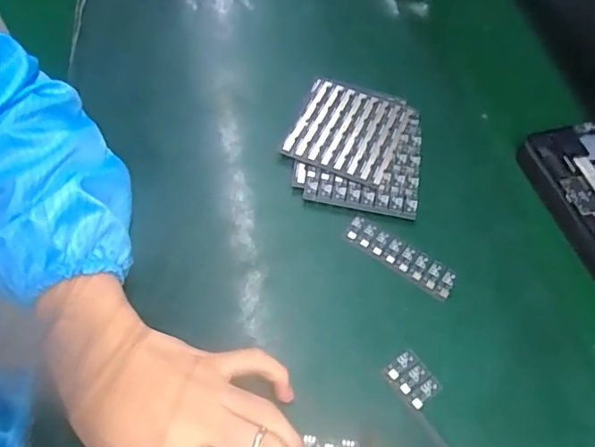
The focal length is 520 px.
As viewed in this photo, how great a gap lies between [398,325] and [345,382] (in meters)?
0.06

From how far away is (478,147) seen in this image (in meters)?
0.51

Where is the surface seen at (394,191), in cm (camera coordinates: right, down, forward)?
(8.3, -2.7, 44.6)

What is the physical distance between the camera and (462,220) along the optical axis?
1.467 ft

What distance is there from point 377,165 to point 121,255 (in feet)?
0.74

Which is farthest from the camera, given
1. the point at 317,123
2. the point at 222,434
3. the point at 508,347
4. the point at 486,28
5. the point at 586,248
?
the point at 486,28

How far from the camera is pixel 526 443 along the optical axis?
34.4cm

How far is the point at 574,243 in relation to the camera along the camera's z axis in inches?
16.82

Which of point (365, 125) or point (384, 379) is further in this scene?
point (365, 125)

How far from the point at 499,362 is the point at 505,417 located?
39 millimetres

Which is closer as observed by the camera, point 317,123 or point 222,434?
point 222,434

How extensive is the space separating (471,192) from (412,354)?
0.558 ft

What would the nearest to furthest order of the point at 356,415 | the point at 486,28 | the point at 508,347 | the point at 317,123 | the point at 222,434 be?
the point at 222,434, the point at 356,415, the point at 508,347, the point at 317,123, the point at 486,28

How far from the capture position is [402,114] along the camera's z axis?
49.7 cm

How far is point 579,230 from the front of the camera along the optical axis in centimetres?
43.0

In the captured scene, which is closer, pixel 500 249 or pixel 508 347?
pixel 508 347

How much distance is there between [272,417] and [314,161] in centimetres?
23.0

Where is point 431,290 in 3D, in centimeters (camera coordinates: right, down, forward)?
(10.4, 5.2, 40.5)

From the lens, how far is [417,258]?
418 mm

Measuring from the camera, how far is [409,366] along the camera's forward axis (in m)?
0.37

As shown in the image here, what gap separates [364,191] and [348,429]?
0.19 meters

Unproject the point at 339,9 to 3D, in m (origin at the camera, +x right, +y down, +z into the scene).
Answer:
(0.051, -0.256, 0.625)

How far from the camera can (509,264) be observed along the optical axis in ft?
1.39
